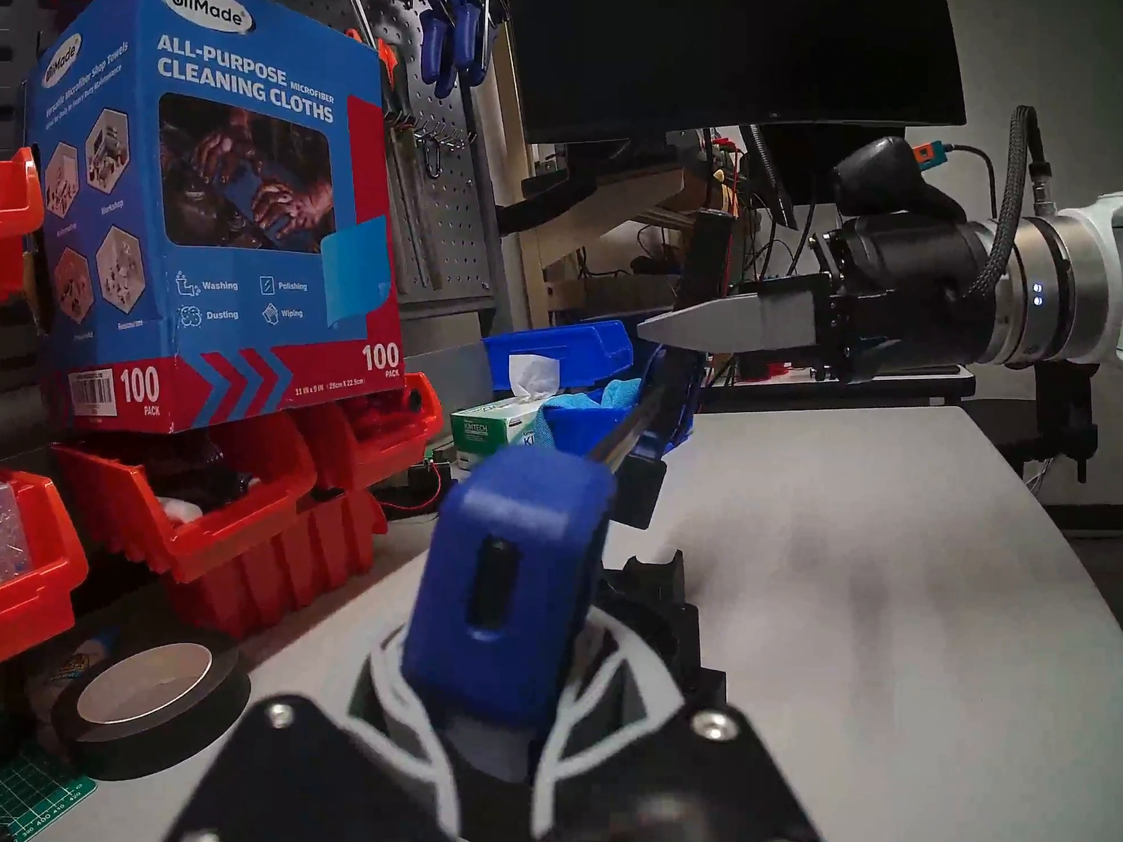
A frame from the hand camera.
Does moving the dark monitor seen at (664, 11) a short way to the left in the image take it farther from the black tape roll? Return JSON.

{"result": "no"}

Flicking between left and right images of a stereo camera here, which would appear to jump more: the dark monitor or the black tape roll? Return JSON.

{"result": "the black tape roll"}

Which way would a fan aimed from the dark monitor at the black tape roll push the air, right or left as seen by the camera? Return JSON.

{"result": "left"}

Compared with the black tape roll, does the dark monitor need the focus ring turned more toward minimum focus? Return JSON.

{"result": "no"}

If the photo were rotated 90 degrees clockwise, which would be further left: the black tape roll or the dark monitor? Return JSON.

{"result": "the black tape roll"}

